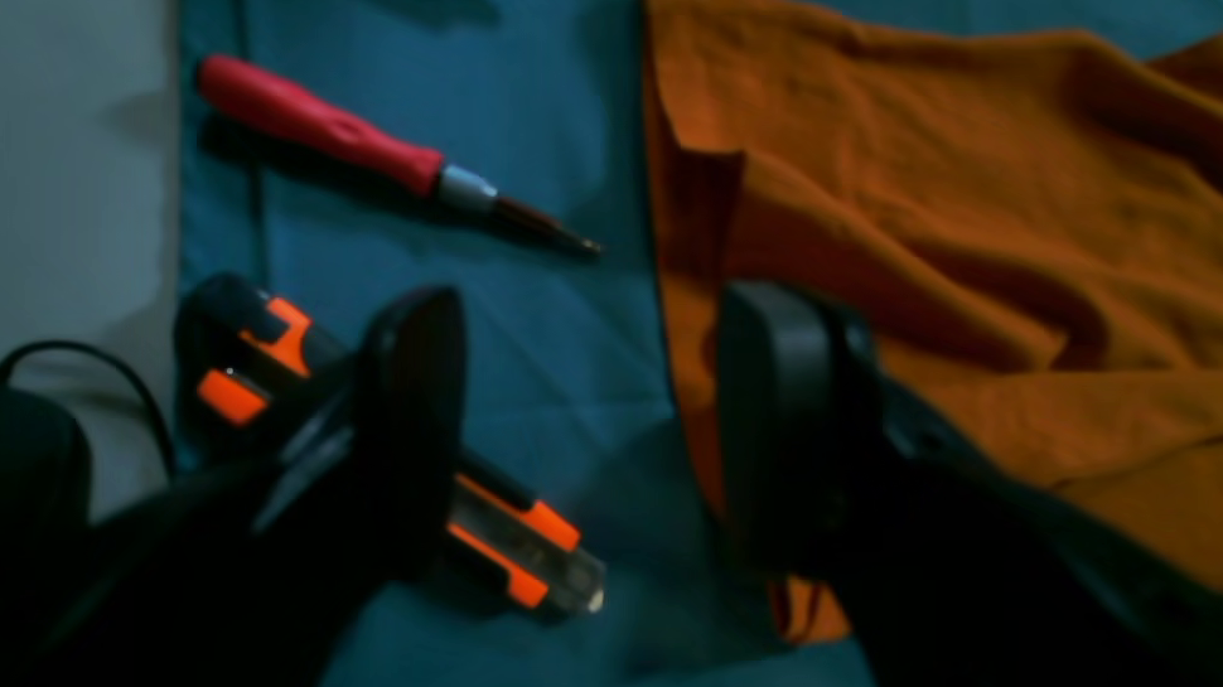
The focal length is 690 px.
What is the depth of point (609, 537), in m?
0.236
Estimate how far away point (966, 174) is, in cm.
27.4
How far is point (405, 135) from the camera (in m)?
0.245
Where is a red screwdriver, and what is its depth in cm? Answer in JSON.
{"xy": [261, 100], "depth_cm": 22.3}
